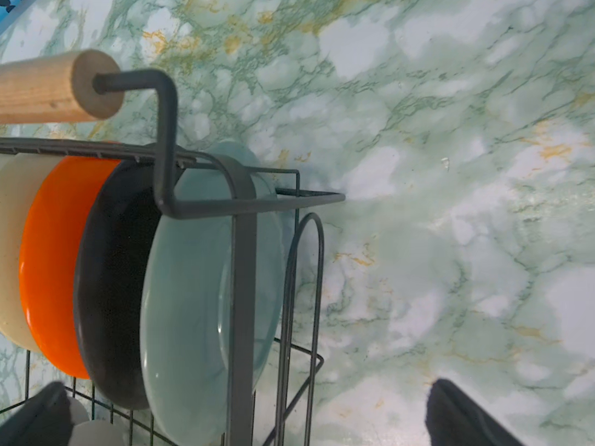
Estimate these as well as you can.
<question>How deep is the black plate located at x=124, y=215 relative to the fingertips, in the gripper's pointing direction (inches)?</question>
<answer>About 3.8 in.</answer>
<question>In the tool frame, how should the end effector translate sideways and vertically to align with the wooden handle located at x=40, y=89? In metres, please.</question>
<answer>0.056 m to the left, 0.066 m up.</answer>
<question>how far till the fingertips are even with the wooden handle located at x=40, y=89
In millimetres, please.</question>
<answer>About 41 mm.</answer>
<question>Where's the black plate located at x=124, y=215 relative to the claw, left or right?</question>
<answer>Left.</answer>
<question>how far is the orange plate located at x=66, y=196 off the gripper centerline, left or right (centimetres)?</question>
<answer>9.3 cm to the left.</answer>
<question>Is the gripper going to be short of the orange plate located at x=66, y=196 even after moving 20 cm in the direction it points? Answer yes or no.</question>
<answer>No.</answer>
